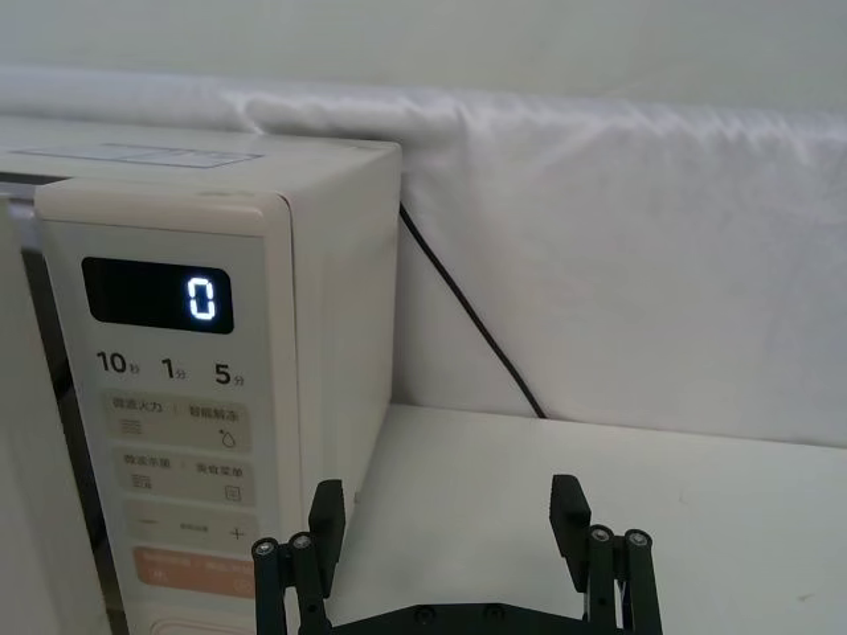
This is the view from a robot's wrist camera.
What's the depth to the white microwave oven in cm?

Around 17.7 centimetres

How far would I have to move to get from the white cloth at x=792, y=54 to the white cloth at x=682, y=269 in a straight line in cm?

Around 23.1 centimetres

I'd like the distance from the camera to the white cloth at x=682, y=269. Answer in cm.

Around 44.8 centimetres

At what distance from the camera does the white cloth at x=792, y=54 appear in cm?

Around 47.3 centimetres

